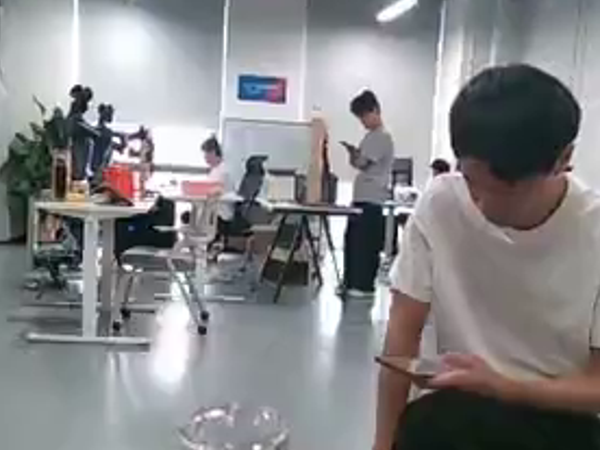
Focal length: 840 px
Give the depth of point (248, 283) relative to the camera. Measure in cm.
661.7
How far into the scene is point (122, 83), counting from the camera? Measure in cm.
676.7
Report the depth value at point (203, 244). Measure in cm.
555.5
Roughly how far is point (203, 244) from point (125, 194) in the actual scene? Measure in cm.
90.9
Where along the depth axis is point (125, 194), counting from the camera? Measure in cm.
477.0
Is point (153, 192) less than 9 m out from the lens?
Yes.
